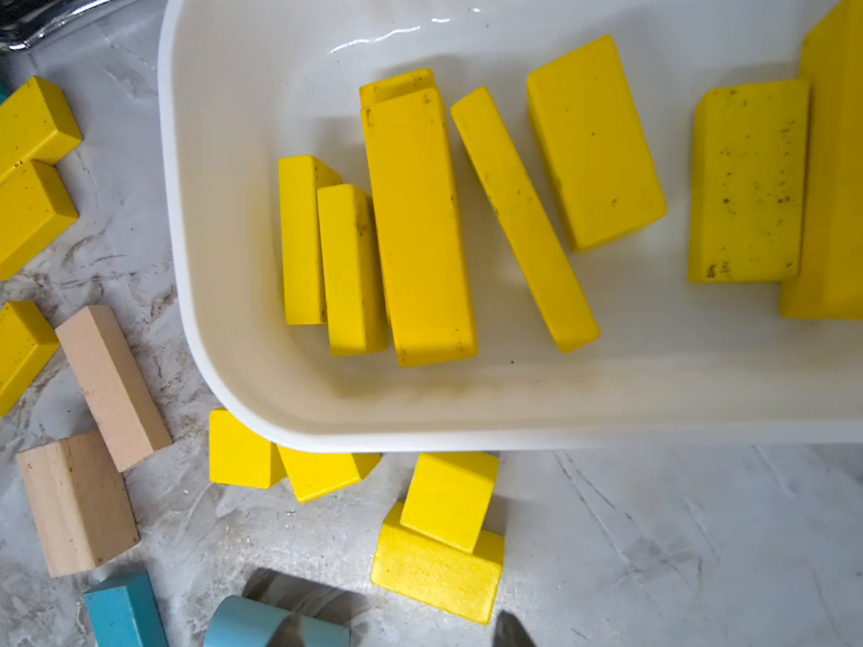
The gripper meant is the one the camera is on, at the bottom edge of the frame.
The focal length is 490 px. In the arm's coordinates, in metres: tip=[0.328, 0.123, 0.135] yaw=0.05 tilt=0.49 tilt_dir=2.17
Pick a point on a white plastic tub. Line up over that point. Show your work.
White plastic tub: at (197, 249)
Going straight down, the gripper lands at: (466, 499)
Error right in the image ≈ -0.088 m
Error up in the image ≈ 0.083 m
Image right, in the arm's axes = (cos(yaw), sin(yaw)) = (cos(0.05), sin(0.05)) = (0.999, 0.050)
Image up, in the arm's axes = (-sin(yaw), cos(yaw)) = (-0.050, 0.999)
Move = error right × image right + error up × image up = -0.088 × (0.999, 0.050) + 0.083 × (-0.050, 0.999) = (-0.092, 0.079) m
Goal = tip + move = (0.328, 0.123) + (-0.092, 0.079) = (0.236, 0.202) m
Distance to move = √((-0.092)² + 0.079²) = 0.121 m
Lined up already (within 0.02 m)? 0.121 ≥ 0.02, so no
